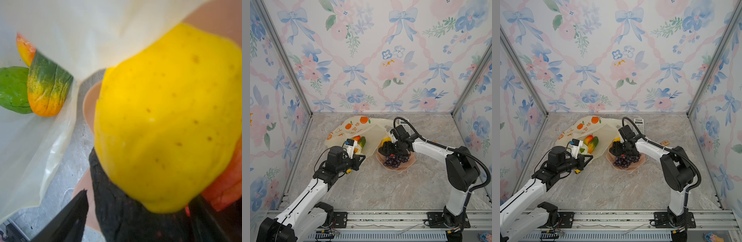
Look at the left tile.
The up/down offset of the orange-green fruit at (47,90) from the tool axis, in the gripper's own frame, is 4.0 centimetres up.
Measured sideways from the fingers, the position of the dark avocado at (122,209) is 0.8 centimetres left.
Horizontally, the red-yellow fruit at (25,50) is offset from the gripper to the left.
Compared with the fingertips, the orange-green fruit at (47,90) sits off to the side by 12.1 centimetres left.
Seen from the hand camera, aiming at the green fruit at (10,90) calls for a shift up.
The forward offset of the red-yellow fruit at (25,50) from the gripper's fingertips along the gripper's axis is 15.2 centimetres.
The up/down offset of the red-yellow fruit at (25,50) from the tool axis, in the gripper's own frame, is 8.5 centimetres up.
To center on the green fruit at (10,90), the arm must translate left.
